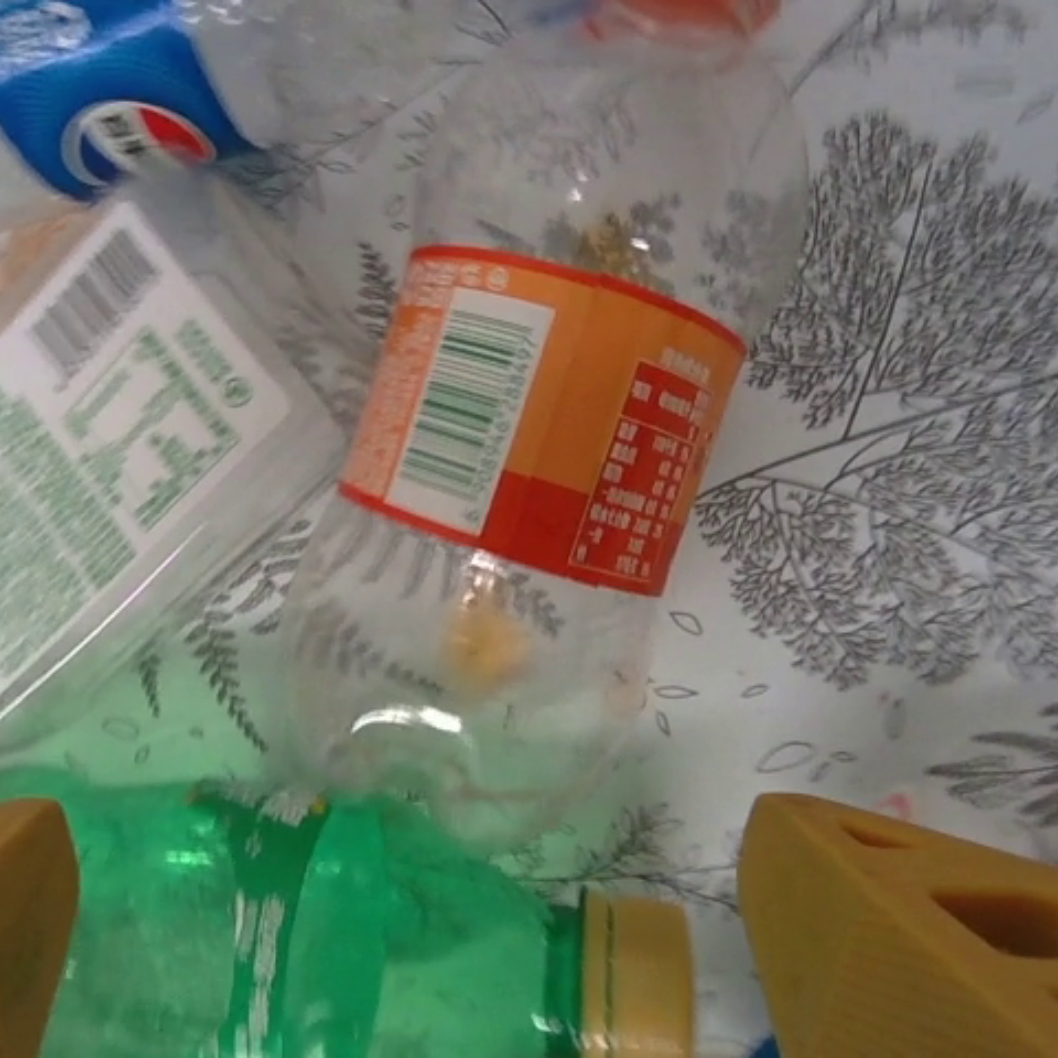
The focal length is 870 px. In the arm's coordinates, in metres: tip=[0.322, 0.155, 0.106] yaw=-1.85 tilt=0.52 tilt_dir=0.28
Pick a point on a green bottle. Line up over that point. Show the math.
Green bottle: pixel (314, 948)
Going straight down, the gripper lands at: (537, 681)
Error right in the image ≈ -0.027 m
Error up in the image ≈ -0.034 m
Image right, in the arm's axes = (cos(yaw), sin(yaw)) = (cos(-1.85), sin(-1.85)) = (-0.276, -0.961)
Image up, in the arm's axes = (-sin(yaw), cos(yaw)) = (0.961, -0.276)
Move = error right × image right + error up × image up = -0.027 × (-0.276, -0.961) + (-0.034) × (0.961, -0.276) = (-0.025, 0.035) m
Goal = tip + move = (0.322, 0.155) + (-0.025, 0.035) = (0.297, 0.190) m
Distance to move = √((-0.025)² + 0.035²) = 0.043 m
Lined up before moving (within 0.02 m)? 0.043 ≥ 0.02, so no
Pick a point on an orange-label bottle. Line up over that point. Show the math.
Orange-label bottle: pixel (545, 419)
Going straight down, the gripper lands at: (537, 681)
Error right in the image ≈ 0.011 m
Error up in the image ≈ 0.048 m
Image right, in the arm's axes = (cos(yaw), sin(yaw)) = (cos(-1.85), sin(-1.85)) = (-0.276, -0.961)
Image up, in the arm's axes = (-sin(yaw), cos(yaw)) = (0.961, -0.276)
Move = error right × image right + error up × image up = 0.011 × (-0.276, -0.961) + 0.048 × (0.961, -0.276) = (0.043, -0.024) m
Goal = tip + move = (0.322, 0.155) + (0.043, -0.024) = (0.365, 0.131) m
Distance to move = √(0.043² + (-0.024)²) = 0.049 m
Lined up before moving (within 0.02 m)? 0.049 ≥ 0.02, so no
